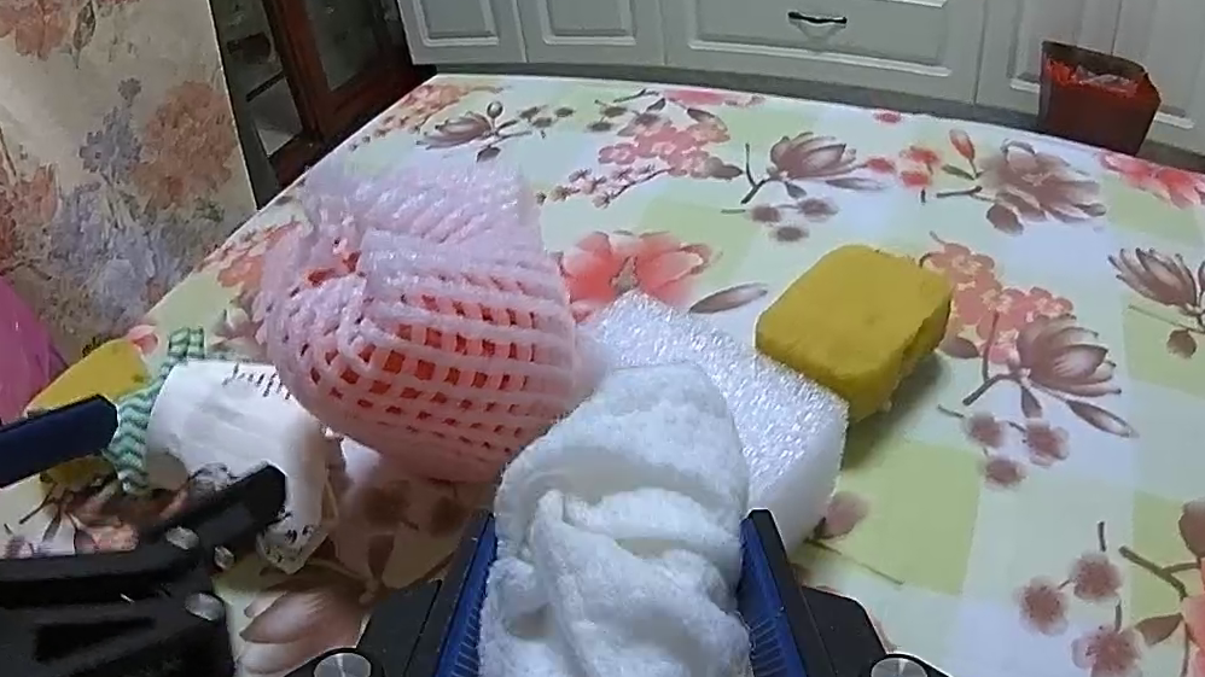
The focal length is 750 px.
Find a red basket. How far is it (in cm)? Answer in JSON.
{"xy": [1099, 101], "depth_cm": 113.4}
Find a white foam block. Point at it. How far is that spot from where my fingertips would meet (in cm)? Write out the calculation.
Where the fingertips would meet: pixel (624, 557), depth ~ 12.9 cm
White foam block: pixel (791, 422), depth ~ 19.1 cm
Ahead = object depth - fingertip depth = 19.1 - 12.9 = 6.2 cm
Right of the fingertips ~ 4.4 cm
Down from the fingertips ~ -1.8 cm
Total distance = sqrt(ahead**2 + right**2 + down**2) = sqrt(6.2**2 + 4.4**2 + (-1.8)**2) = 7.8 cm
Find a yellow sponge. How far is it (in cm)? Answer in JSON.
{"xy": [865, 314], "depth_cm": 24.0}
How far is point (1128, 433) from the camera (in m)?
0.225
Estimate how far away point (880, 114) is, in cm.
40.6
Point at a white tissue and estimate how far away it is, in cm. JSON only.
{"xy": [610, 630], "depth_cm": 10.0}
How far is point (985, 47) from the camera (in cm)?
135.4
